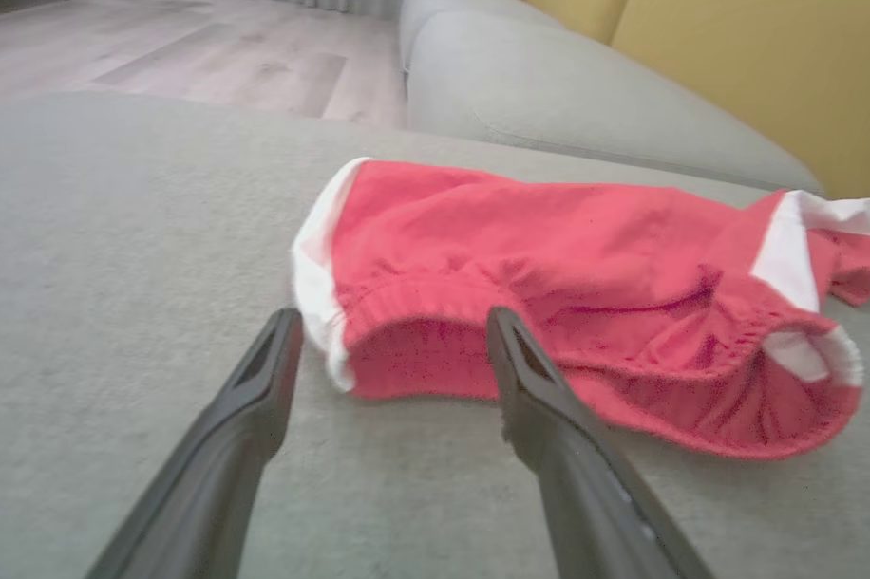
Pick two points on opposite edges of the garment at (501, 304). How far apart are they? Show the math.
Actual span ≈ 19.2 cm
Endpoints: (294, 289), (843, 329)
Span in the image = √((843 − 294)² + (329 − 289)²) = 550 px
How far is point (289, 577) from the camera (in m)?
0.122
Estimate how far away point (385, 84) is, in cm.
187.1
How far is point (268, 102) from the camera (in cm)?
148.0
